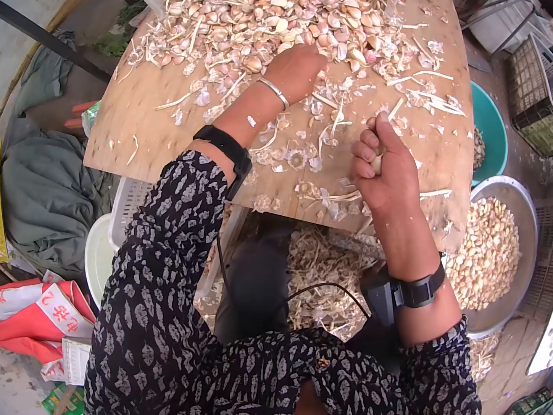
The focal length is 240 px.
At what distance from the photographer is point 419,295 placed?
22.0cm

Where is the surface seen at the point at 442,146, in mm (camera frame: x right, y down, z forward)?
(288, -107, 325)

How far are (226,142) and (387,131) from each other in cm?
18.6

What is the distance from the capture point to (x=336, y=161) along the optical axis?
35.4cm

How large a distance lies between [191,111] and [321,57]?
0.843ft

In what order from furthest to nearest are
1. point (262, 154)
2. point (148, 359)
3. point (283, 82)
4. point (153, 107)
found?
point (153, 107)
point (262, 154)
point (283, 82)
point (148, 359)

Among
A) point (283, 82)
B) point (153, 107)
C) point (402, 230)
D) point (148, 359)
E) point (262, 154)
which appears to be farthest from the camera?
point (153, 107)

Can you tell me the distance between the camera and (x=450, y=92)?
12.57 inches

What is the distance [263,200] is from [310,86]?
0.19m

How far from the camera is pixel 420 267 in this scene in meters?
0.22

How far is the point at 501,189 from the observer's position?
24.22 inches

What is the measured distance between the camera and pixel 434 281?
8.49 inches

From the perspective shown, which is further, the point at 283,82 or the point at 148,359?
the point at 283,82

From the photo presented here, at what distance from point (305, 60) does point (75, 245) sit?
1.13 meters

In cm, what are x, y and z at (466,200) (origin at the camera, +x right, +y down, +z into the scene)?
(33.4, -1.3, 31.4)

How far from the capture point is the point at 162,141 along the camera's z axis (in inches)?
16.30

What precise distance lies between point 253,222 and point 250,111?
0.55 meters

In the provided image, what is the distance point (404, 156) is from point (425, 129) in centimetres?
17.5

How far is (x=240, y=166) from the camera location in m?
0.28

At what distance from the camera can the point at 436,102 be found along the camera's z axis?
12.72 inches

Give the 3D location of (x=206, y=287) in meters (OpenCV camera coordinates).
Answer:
(-0.169, 0.189, 0.519)

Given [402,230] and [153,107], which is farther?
[153,107]

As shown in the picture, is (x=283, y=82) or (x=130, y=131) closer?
(x=283, y=82)
